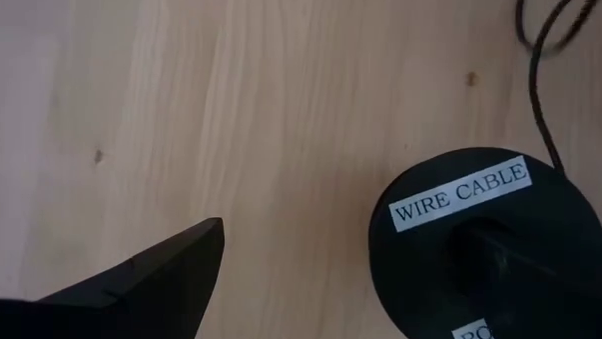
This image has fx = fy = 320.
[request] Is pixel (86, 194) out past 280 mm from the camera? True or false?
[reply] false
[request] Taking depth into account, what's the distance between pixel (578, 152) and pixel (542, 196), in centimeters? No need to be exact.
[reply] Roughly 5 cm in a straight line.
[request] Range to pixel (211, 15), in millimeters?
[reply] Roughly 156 mm.
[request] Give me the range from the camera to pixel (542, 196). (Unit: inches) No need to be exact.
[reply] Roughly 4 in.
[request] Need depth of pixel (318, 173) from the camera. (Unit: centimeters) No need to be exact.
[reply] The depth is 14 cm.
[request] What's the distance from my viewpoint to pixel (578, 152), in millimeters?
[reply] Roughly 122 mm.
